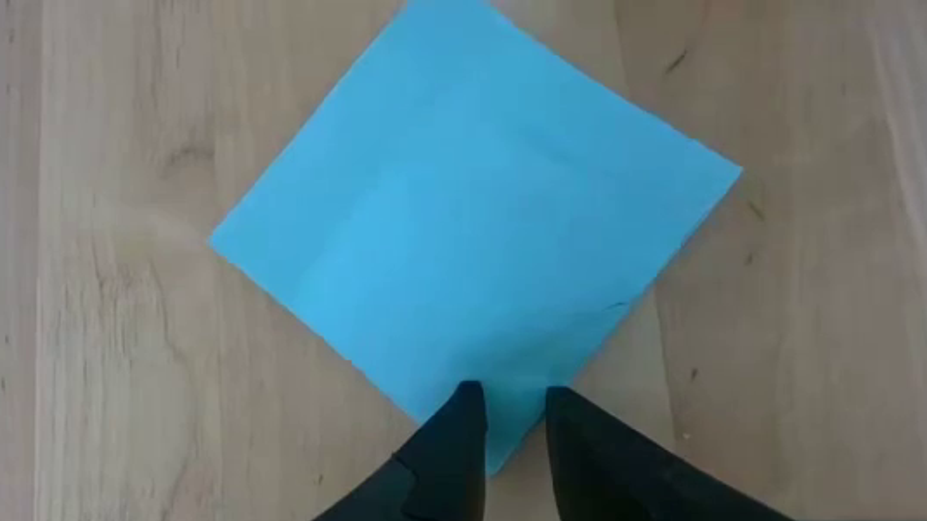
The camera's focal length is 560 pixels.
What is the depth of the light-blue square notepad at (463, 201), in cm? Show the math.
Real span ~ 7.2 cm
Edges: (331, 93), (616, 326)
Span in pixels = sqrt((616 - 331)**2 + (326 - 93)**2) = 368 px
Depth = focal length * real span / span in pixels = 560 * 7.2 / 368 = 11.0 cm
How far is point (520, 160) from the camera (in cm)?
10.3
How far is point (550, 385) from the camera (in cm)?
10.0
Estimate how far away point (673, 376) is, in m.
0.099
